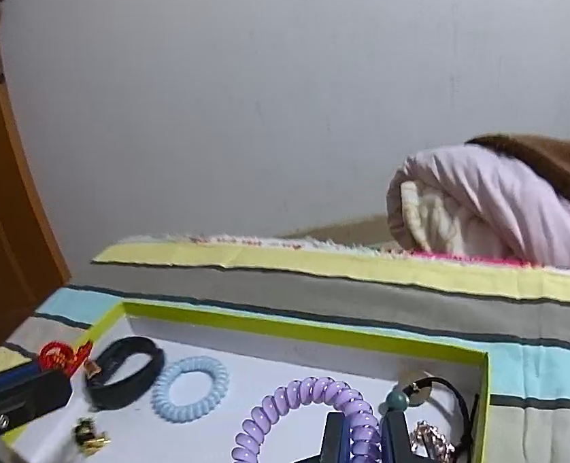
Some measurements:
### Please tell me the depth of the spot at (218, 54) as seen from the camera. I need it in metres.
I'd estimate 1.13 meters.

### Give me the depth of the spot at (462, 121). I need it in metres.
Looks like 1.26 meters.

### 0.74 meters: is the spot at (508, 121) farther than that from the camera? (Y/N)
Y

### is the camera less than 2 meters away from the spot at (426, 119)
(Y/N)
Y

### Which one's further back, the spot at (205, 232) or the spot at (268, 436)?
It's the spot at (205, 232).

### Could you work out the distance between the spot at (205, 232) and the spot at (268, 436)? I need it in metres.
The distance is about 1.18 meters.

